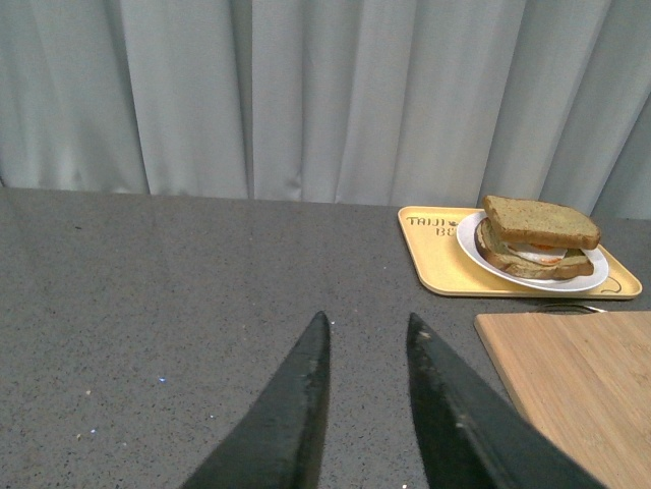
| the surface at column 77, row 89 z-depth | 62.1 cm. |
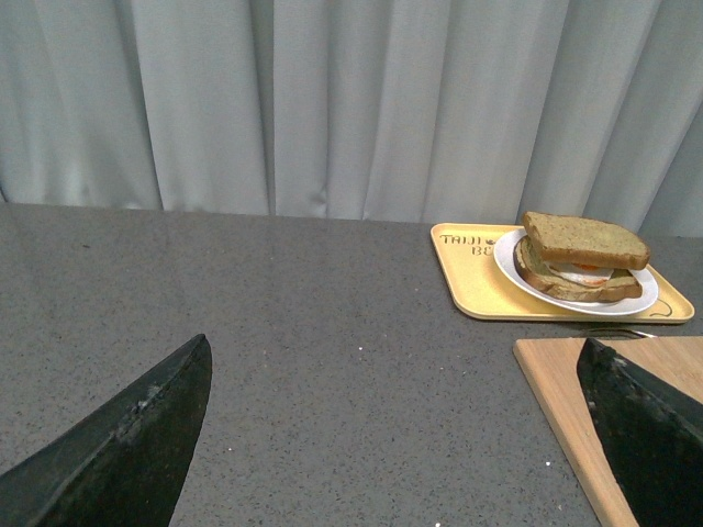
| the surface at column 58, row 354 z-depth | 44.2 cm. |
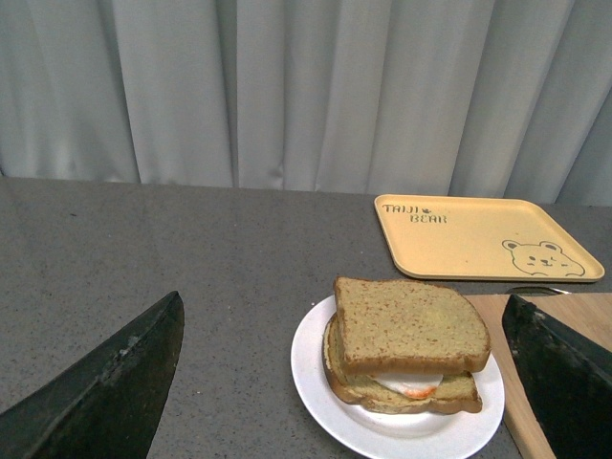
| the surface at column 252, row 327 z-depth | 43.4 cm. |
